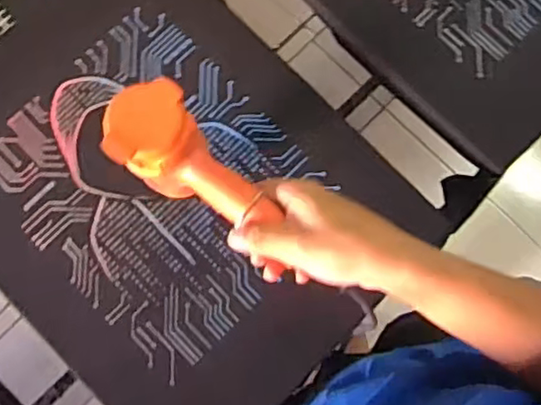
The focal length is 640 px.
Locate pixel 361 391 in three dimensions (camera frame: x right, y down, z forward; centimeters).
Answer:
(7.2, 14.8, 50.9)

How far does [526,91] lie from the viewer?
726 millimetres

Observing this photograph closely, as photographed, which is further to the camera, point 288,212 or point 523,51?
point 523,51

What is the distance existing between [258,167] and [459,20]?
29.8 cm

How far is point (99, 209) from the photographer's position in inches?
28.26

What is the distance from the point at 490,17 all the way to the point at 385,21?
12.5 cm

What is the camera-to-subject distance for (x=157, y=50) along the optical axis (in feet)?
2.438

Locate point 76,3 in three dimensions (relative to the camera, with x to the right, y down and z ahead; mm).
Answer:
(-230, -237, 748)

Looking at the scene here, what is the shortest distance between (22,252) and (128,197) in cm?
13.0

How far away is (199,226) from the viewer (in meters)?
0.712

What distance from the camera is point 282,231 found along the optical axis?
0.461 meters

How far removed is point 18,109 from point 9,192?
0.096m

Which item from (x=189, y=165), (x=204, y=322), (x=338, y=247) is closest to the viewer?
(x=338, y=247)

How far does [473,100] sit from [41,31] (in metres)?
0.518

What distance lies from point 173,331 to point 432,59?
1.418 ft

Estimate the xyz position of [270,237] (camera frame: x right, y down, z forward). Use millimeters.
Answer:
(0, 25, 462)

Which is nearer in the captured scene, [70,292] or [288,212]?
[288,212]

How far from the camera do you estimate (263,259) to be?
0.499 m

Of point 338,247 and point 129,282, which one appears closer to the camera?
point 338,247

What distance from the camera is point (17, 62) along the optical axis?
743 millimetres

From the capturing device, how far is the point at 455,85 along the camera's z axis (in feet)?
2.432

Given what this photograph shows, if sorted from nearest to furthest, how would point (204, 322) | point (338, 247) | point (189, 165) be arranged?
point (338, 247) < point (189, 165) < point (204, 322)

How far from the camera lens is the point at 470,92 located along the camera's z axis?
739 mm
